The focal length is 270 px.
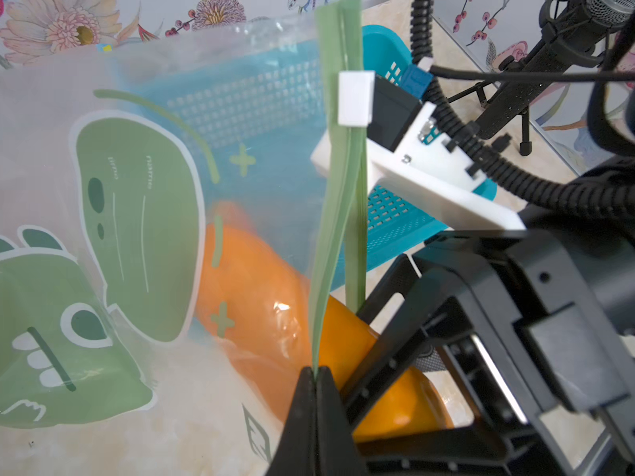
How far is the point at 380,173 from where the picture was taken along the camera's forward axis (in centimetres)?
11.5

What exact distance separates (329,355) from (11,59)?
47.6 cm

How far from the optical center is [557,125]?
51.6 centimetres

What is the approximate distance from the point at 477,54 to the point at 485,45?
2.1 centimetres

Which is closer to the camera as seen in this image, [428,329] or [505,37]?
[428,329]

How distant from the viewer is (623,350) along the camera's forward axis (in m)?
0.077

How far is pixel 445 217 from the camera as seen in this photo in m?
0.122

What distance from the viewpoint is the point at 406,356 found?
0.092 metres

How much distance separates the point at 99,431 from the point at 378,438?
310 millimetres

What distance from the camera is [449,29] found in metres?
0.596

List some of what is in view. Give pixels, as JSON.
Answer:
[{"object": "clear zip-top bag", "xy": [63, 206]}, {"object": "orange mango", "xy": [261, 297]}, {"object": "white slider", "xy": [356, 97]}]

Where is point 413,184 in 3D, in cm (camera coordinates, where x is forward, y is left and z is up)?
(11.2, -4.0, 2.1)

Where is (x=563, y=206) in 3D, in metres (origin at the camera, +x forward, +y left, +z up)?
(0.106, -0.097, 0.012)

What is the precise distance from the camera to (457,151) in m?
0.119

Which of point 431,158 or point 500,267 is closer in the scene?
point 500,267

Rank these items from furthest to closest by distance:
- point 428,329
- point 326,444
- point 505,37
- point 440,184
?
1. point 505,37
2. point 440,184
3. point 428,329
4. point 326,444

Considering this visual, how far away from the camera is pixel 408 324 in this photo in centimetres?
9.2

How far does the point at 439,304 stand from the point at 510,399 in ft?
0.103
